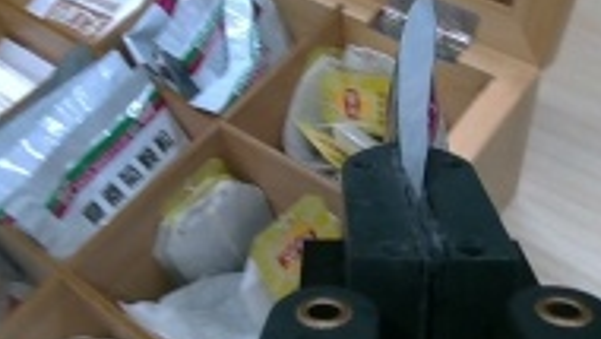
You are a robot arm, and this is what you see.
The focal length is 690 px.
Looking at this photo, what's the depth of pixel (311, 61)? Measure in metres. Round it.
0.26
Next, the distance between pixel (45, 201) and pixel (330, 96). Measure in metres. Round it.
0.11
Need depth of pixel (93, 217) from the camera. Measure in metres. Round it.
0.23
